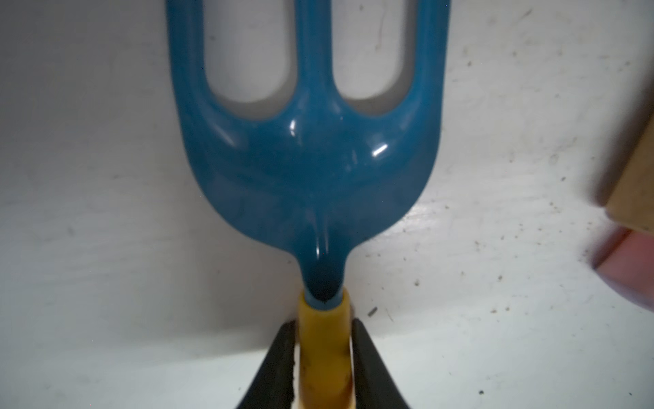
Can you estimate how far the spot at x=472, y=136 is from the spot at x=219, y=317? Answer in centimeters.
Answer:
10.7 cm
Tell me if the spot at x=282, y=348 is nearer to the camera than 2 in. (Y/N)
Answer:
N
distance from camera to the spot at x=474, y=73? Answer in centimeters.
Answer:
6.6 cm
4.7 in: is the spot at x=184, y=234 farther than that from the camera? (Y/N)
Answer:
N
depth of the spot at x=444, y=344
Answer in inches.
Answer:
4.1 in
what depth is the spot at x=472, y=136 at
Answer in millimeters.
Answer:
72 mm
